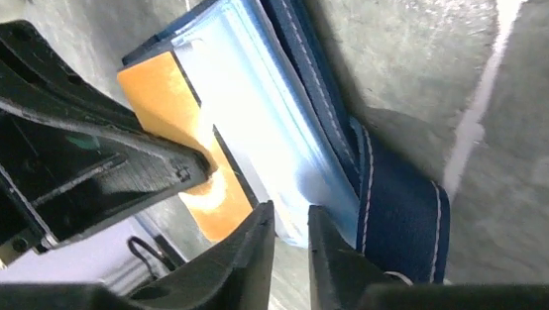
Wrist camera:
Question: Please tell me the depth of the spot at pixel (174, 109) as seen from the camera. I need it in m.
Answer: 0.173

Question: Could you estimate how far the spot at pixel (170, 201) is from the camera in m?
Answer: 0.397

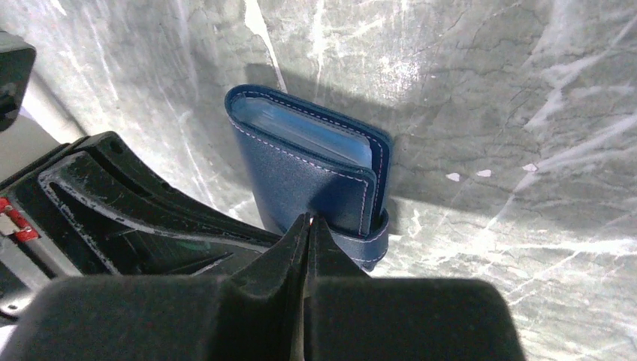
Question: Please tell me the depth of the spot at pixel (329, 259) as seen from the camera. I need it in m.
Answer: 0.090

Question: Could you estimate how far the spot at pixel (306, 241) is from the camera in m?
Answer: 0.108

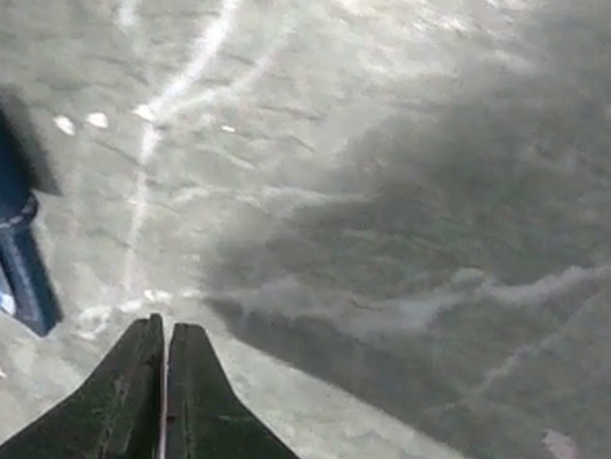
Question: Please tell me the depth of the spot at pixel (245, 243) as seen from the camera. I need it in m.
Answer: 0.136

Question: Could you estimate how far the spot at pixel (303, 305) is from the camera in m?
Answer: 0.135

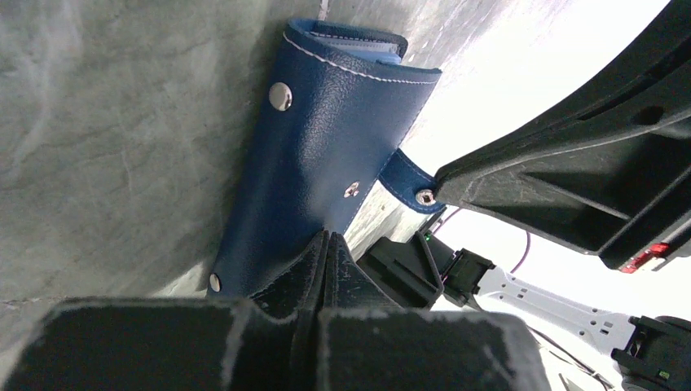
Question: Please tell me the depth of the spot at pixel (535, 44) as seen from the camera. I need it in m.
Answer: 0.414

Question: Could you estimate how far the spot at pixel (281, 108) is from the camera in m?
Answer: 0.093

